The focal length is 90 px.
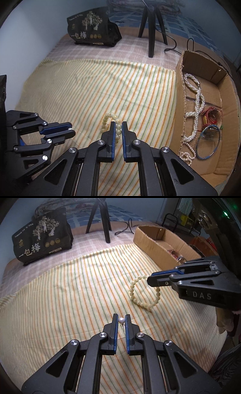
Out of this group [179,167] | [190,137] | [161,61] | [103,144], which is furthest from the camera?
[161,61]

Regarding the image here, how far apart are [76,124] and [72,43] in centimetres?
41.1

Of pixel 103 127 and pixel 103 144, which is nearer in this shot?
pixel 103 144

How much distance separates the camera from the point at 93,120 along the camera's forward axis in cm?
17.6

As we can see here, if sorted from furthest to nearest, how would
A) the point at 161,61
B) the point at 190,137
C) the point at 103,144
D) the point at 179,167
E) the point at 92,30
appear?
the point at 92,30
the point at 161,61
the point at 190,137
the point at 103,144
the point at 179,167

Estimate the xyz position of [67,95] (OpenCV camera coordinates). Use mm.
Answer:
(-133, -13, 216)

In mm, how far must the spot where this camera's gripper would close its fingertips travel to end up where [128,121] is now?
39

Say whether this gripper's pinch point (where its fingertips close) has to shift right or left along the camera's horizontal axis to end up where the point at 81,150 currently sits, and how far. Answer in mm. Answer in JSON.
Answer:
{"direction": "left", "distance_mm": 35}

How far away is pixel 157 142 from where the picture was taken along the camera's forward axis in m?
0.14

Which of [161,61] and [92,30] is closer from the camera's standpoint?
[161,61]

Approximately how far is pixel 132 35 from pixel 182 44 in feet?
0.67

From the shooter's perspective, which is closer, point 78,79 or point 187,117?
point 187,117

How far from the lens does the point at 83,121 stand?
17.9 centimetres

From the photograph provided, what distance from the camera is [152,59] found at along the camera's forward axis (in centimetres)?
22.8

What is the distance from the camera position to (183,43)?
249mm

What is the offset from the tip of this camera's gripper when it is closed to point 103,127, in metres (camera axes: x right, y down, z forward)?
(-0.029, 0.014, 0.038)

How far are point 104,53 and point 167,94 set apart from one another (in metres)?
0.22

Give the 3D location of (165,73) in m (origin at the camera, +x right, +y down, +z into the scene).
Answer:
(0.111, -0.064, 0.195)

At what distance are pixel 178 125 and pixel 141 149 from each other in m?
0.08

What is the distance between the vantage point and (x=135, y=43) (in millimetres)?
272

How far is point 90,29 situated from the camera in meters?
0.24

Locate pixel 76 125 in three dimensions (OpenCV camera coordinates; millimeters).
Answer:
(-89, 54, 177)

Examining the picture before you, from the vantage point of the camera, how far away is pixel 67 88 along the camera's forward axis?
22.5 centimetres

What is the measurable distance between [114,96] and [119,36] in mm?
242

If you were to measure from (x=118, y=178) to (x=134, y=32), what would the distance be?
18.50 inches

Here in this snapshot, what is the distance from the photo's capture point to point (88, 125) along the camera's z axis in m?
0.17

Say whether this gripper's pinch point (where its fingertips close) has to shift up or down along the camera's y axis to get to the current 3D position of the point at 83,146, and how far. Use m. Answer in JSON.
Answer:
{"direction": "down", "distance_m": 0.053}
